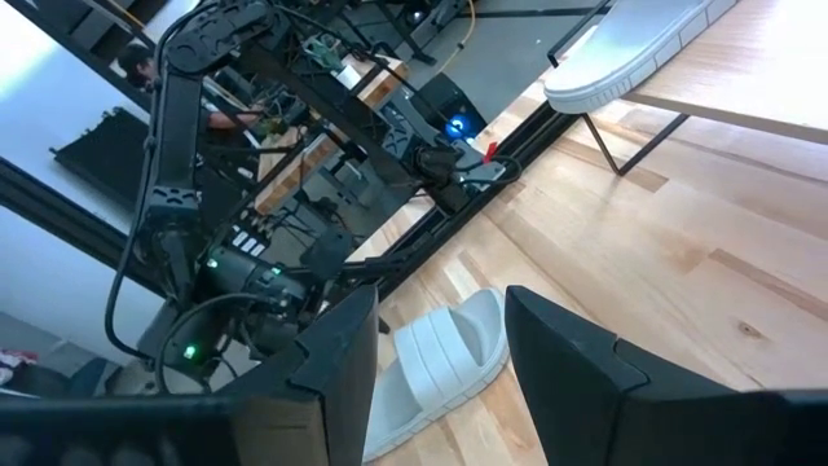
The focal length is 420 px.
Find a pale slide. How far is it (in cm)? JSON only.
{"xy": [449, 344], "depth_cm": 44.3}
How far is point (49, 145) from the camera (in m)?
3.22
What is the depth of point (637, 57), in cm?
33.4
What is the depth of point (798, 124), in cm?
23.7
